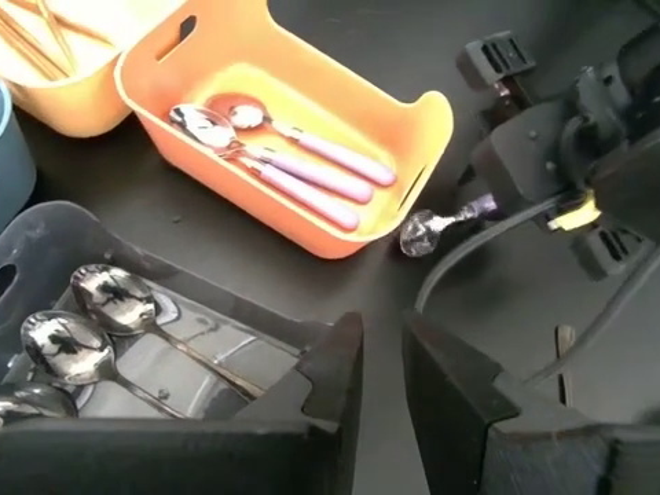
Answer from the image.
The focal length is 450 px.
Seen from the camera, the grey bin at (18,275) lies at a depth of 245 millimeters.
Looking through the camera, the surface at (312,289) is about 335 millimeters away.
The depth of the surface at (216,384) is 296 millimeters.
